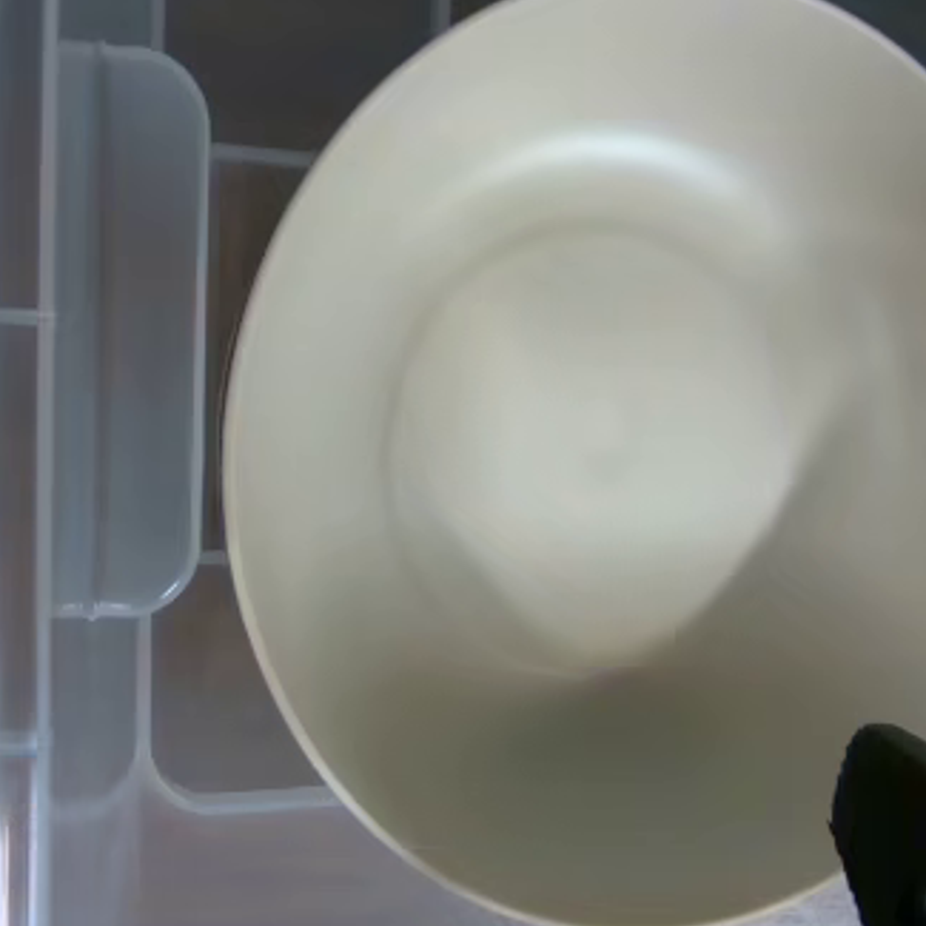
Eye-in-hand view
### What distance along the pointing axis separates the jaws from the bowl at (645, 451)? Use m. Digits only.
0.15

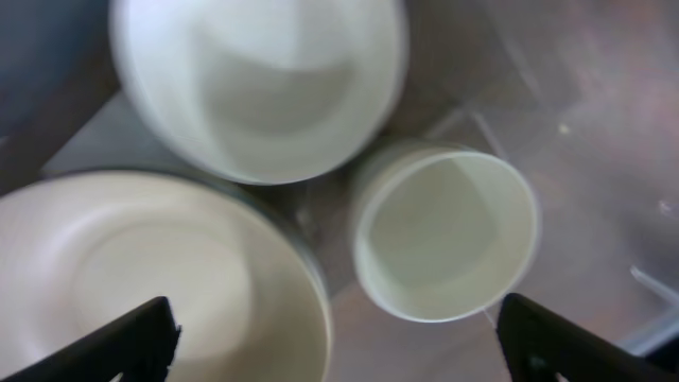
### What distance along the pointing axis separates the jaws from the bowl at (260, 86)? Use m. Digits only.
0.13

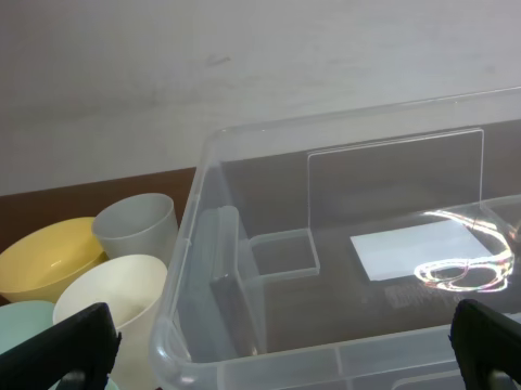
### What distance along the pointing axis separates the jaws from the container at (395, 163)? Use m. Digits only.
0.28

